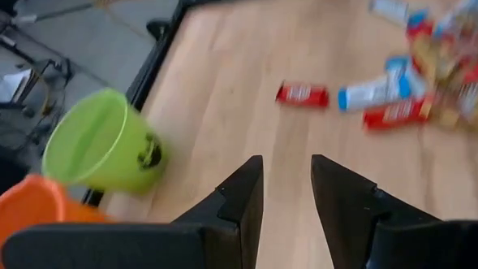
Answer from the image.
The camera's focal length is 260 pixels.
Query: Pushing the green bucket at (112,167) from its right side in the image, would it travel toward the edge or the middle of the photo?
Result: The edge
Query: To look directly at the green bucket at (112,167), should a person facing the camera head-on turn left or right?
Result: Right
